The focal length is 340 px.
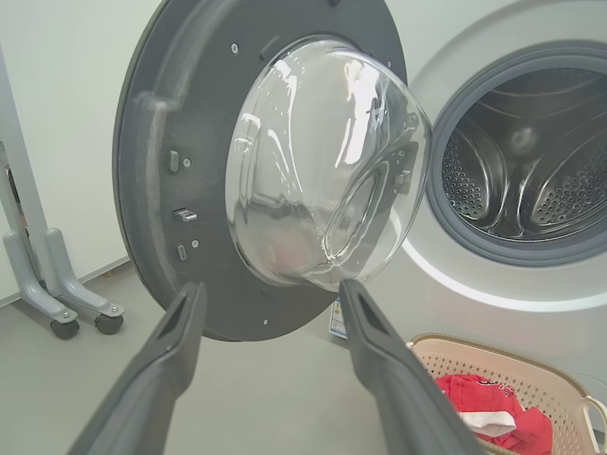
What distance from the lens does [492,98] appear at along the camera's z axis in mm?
551

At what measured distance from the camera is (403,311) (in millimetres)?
656

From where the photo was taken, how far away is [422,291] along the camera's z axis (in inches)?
25.07

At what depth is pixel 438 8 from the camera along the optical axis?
526 millimetres

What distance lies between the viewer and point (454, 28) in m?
0.527
